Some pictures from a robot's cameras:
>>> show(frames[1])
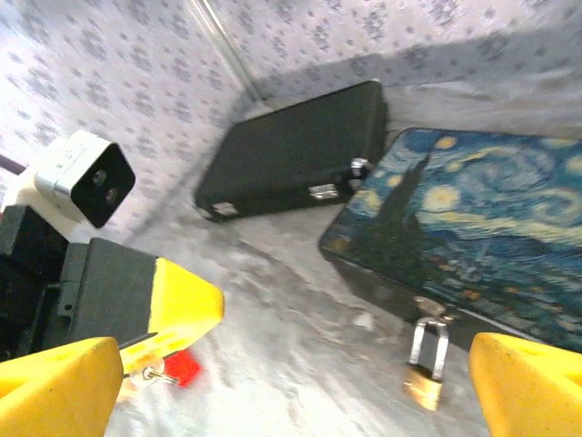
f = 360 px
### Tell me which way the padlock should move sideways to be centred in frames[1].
left

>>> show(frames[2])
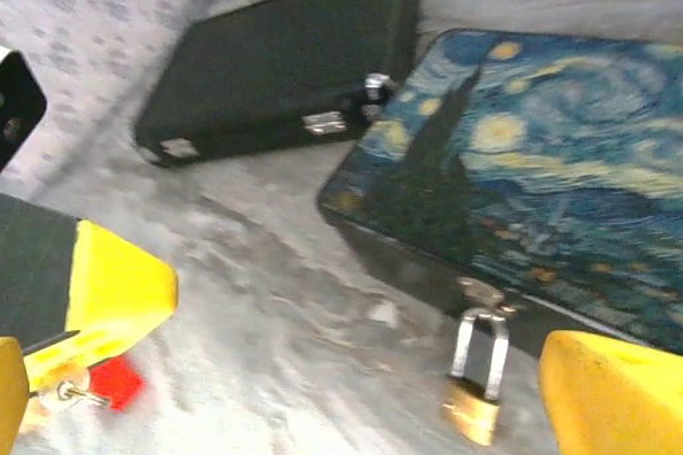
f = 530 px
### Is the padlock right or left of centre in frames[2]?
right

